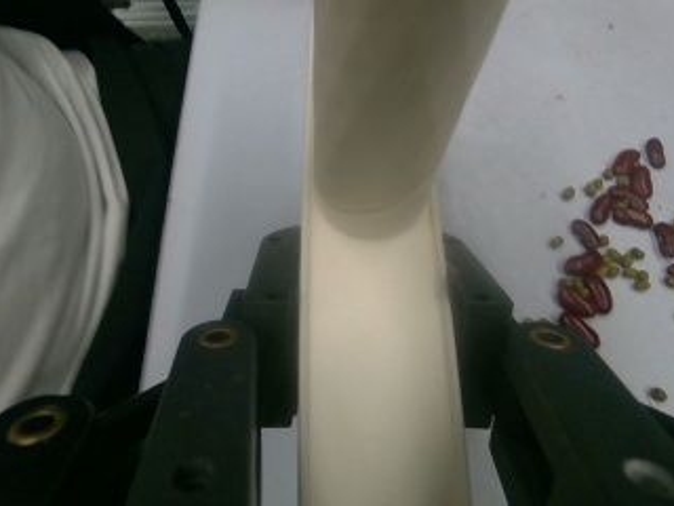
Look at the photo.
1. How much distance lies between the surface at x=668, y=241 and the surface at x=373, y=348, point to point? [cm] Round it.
17 centimeters.
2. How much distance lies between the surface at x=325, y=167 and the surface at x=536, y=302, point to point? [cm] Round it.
12 centimeters.
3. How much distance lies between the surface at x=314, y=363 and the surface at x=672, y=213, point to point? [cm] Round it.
19 centimeters.
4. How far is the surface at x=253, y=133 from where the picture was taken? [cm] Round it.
21 centimeters.
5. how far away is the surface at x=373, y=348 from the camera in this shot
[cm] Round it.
8 centimeters.
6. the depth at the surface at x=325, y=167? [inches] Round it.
4 inches.
